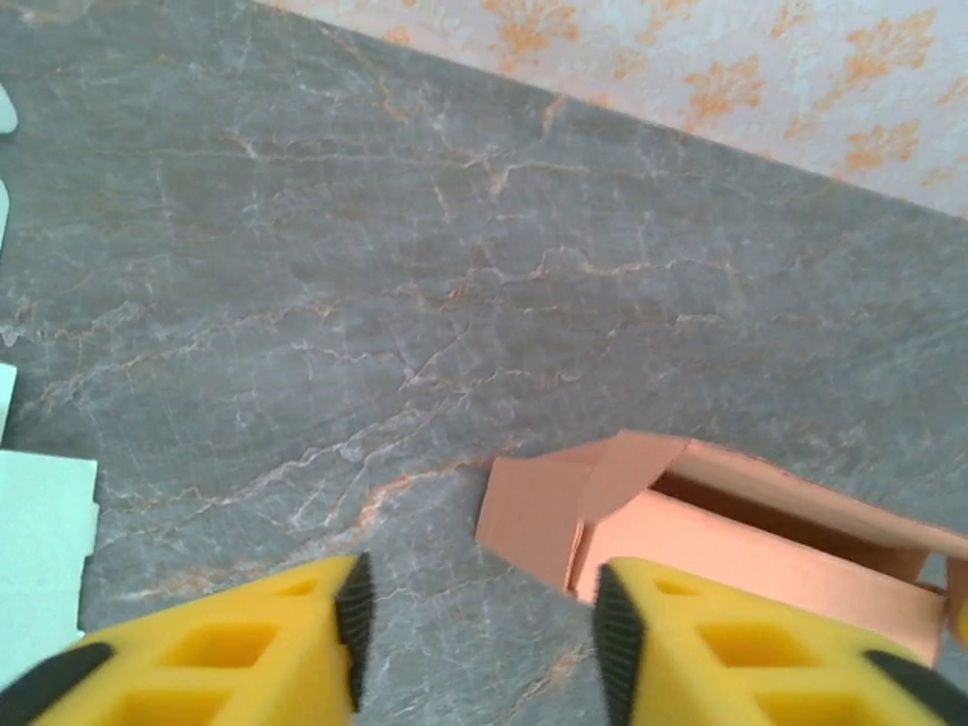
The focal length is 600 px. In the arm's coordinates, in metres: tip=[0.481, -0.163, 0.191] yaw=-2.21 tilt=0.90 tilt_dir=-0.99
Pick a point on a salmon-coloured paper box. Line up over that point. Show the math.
Salmon-coloured paper box: pixel (844, 578)
Going straight down, the gripper lands at: (323, 593)
Error right in the picture ≈ 0.165 m
Error up in the picture ≈ 0.003 m
Picture right, in the arm's axes = (cos(yaw), sin(yaw)) = (cos(-2.21), sin(-2.21)) = (-0.597, -0.803)
Picture up, in the arm's axes = (-sin(yaw), cos(yaw)) = (0.803, -0.597)
Move = error right × picture right + error up × picture up = 0.165 × (-0.597, -0.803) + 0.003 × (0.803, -0.597) = (-0.096, -0.134) m
Goal = tip + move = (0.481, -0.163) + (-0.096, -0.134) = (0.385, -0.297) m
Distance to move = √((-0.096)² + (-0.134)²) = 0.165 m
Lined up before moving (within 0.02 m)? 0.165 ≥ 0.02, so no
